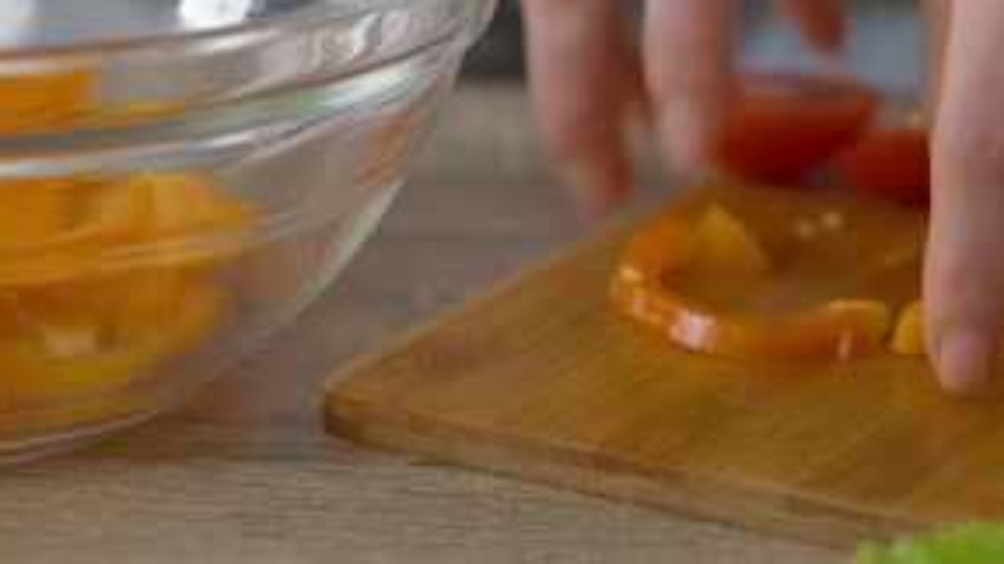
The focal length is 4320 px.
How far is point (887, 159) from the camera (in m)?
0.943
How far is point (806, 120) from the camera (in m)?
0.956
